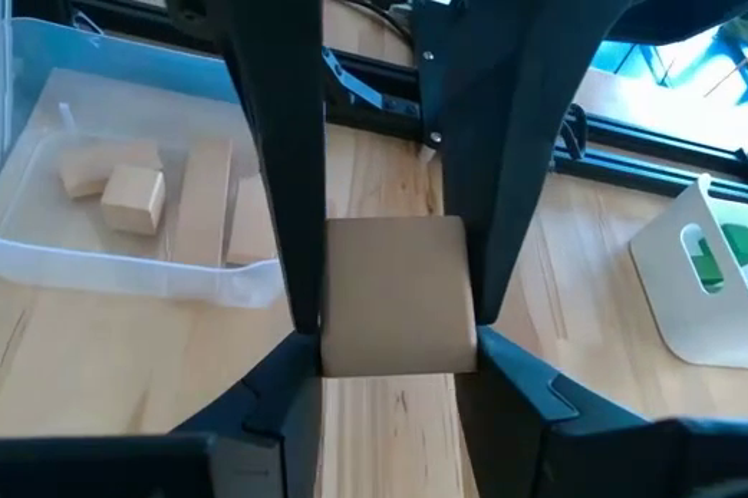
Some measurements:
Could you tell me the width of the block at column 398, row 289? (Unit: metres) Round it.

0.03 metres

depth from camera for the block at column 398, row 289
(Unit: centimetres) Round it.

9 centimetres

